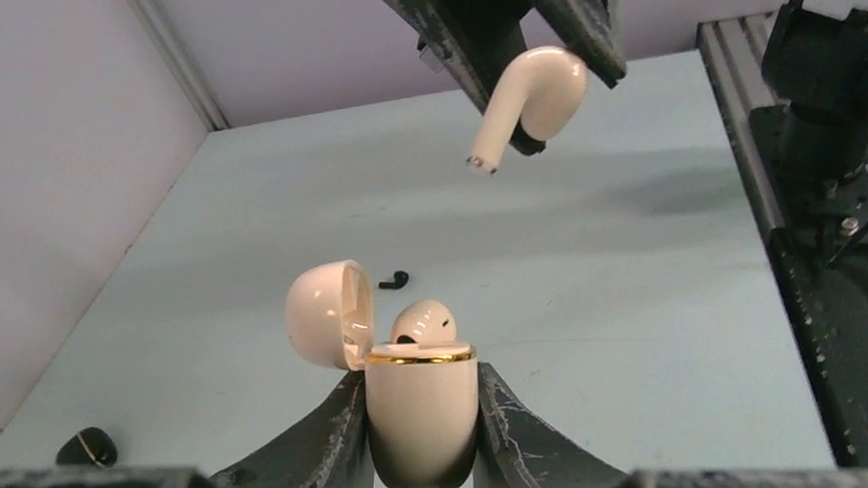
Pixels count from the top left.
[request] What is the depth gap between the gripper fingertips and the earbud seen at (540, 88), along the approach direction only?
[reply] Roughly 19 millimetres ahead of the tips.
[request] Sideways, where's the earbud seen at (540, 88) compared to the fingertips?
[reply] It comes to 22 millimetres to the right.
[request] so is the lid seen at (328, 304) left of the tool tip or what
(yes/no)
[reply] yes
